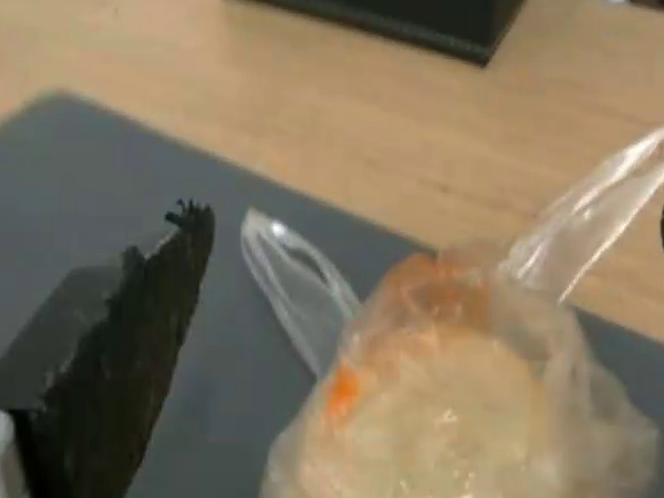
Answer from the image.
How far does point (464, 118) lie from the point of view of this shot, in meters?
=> 0.296 m.
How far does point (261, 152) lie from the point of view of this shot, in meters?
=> 0.294 m.
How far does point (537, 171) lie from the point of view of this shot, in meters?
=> 0.263 m.
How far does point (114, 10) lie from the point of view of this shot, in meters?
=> 0.424 m.
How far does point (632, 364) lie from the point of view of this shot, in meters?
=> 0.188 m.
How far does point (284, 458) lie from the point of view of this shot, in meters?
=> 0.136 m.
